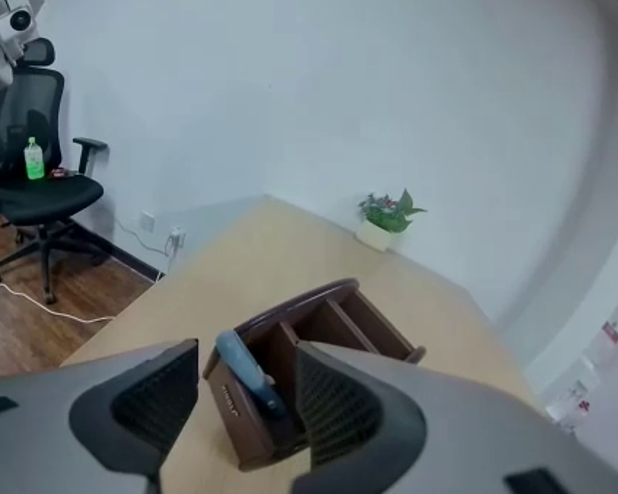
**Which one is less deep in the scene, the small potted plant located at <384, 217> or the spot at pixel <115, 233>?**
the small potted plant located at <384, 217>

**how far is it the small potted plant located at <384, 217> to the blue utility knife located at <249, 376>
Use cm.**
~70 cm

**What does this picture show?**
A robot gripper is over a light wooden table holding a brown compartmented organizer with a blue object in it and a potted plant, with an office chair off to the left.

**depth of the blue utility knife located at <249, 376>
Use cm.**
~14 cm

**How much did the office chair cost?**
The photo doesn't show what the chair cost, so I can't tell.

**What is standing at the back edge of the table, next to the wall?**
A potted plant

